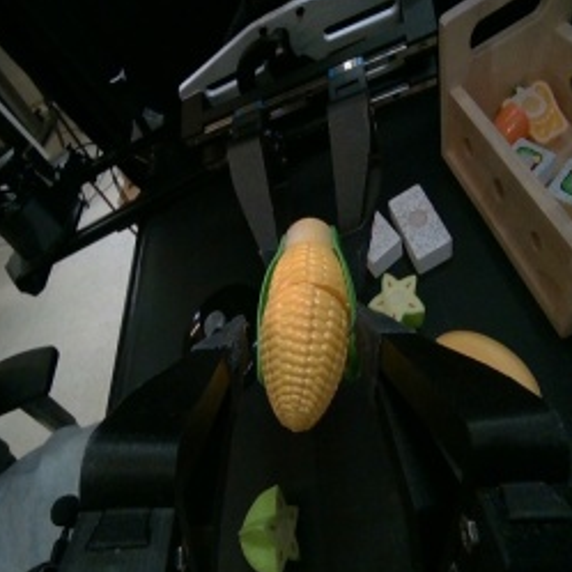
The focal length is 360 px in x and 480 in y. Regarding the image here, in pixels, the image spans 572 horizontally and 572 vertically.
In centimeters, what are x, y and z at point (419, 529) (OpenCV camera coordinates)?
(3.7, 5.1, 10.1)

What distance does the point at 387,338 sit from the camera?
0.11 meters

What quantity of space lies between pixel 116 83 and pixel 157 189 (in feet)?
0.73

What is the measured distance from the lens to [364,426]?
326 mm

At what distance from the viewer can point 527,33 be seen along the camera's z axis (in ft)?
1.17

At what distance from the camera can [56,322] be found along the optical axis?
2083mm

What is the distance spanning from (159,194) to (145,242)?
67 mm

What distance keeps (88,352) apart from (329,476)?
183.6 centimetres

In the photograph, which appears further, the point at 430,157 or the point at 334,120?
the point at 430,157

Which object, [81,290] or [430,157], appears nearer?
[430,157]

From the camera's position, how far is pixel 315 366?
135mm

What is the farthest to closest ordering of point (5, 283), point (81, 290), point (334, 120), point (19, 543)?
point (5, 283) → point (81, 290) → point (19, 543) → point (334, 120)

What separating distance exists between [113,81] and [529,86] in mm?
700

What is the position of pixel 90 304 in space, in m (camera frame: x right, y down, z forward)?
(-1.111, 0.078, 2.028)

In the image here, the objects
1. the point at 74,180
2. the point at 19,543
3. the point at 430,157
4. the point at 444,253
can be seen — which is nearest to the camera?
the point at 444,253

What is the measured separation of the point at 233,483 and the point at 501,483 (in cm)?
31.4

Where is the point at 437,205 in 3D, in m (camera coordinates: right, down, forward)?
(0.172, -0.068, 0.409)

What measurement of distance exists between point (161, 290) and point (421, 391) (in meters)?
0.49

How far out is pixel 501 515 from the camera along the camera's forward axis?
0.07 metres

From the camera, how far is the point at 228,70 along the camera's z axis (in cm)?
22.1

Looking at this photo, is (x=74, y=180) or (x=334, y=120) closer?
(x=334, y=120)

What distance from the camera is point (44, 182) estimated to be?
66.4cm

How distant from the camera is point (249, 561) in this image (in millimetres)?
288
